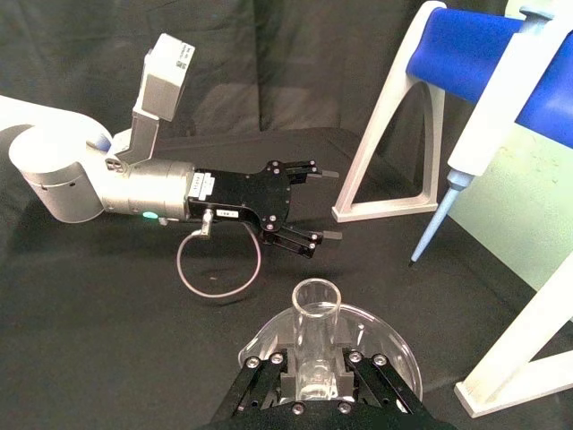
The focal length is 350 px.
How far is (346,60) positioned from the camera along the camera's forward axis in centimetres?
71.7

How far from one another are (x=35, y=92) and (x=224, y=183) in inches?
20.41

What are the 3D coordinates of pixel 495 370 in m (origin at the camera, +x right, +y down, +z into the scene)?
(0.161, 0.118, 0.267)

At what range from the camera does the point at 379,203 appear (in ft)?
1.724

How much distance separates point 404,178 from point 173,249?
1.306 feet

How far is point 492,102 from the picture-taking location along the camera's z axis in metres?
0.257

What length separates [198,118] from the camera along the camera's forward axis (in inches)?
28.51

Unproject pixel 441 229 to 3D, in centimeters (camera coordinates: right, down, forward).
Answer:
(22.0, 2.0, 49.5)

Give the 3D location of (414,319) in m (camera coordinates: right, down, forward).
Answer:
(0.137, 0.110, 0.372)

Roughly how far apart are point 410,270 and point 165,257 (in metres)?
0.299

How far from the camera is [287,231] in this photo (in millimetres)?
332

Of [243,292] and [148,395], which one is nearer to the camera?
[148,395]

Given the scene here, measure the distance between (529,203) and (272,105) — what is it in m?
0.557

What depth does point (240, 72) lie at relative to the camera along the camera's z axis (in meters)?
0.685

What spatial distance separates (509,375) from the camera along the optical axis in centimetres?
26.2

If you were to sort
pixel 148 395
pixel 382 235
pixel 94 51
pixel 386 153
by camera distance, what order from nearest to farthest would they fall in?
pixel 148 395
pixel 382 235
pixel 94 51
pixel 386 153

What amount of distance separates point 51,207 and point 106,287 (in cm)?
10.5

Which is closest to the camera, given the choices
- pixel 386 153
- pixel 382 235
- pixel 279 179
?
pixel 279 179

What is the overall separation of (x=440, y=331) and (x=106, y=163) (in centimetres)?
35.9

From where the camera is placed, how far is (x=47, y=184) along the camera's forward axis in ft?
0.994

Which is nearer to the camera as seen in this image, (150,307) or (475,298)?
(150,307)

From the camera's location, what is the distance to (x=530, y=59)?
239mm

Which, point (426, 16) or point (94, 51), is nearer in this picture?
point (426, 16)
